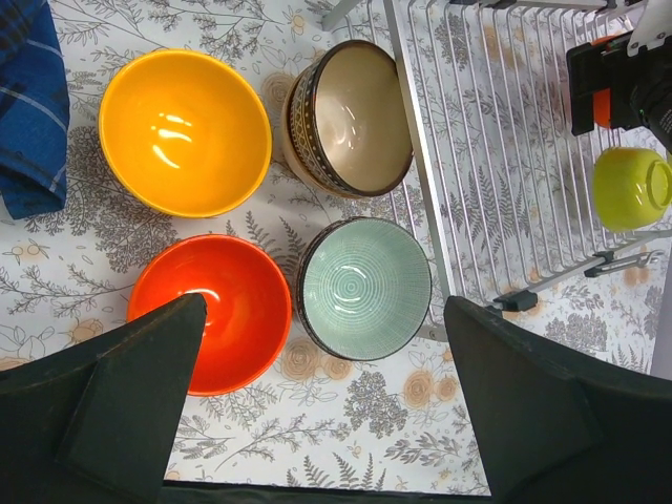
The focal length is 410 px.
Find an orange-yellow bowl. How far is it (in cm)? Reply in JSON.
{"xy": [184, 131], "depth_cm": 30.0}
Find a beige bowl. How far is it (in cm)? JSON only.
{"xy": [352, 116], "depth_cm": 34.6}
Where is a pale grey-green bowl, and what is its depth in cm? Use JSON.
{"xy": [365, 286], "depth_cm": 34.9}
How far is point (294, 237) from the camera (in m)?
0.371
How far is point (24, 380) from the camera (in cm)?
7.2
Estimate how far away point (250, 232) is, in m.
0.351
